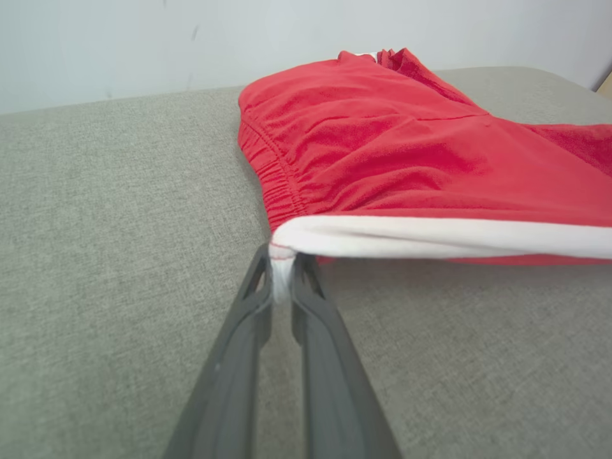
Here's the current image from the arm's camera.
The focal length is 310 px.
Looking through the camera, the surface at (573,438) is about 4 inches away.
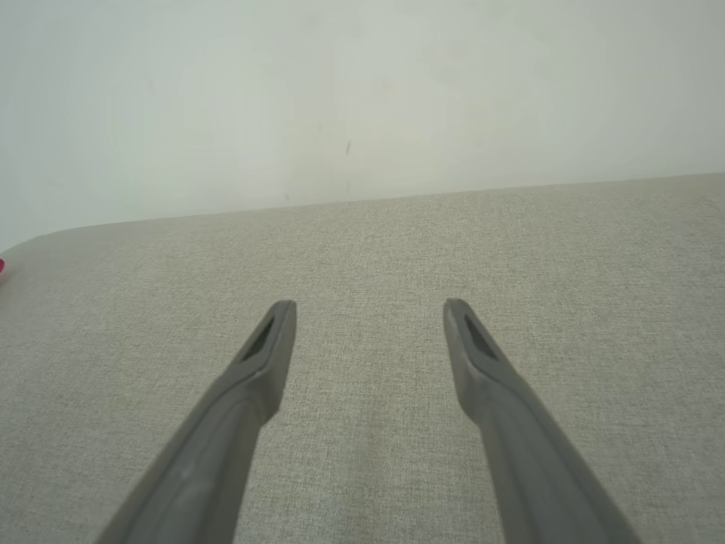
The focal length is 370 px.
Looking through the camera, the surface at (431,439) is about 7 inches away.
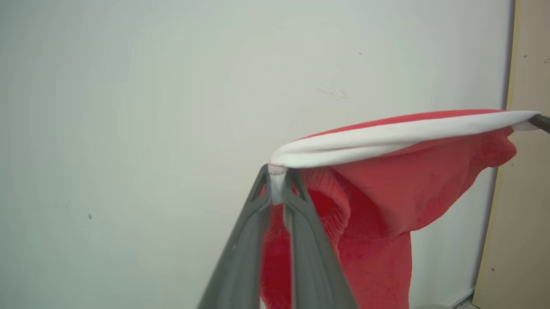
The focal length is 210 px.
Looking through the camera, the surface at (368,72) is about 18 inches away.
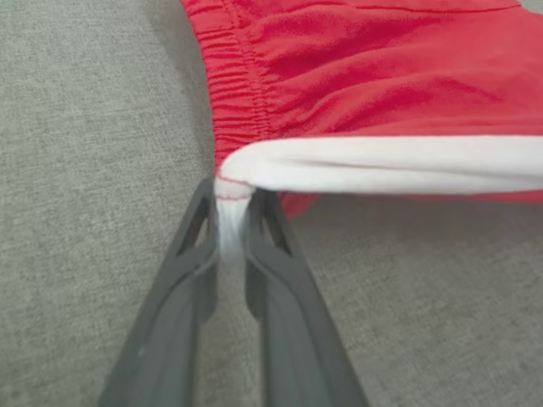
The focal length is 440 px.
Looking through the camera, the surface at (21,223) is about 4 inches away.
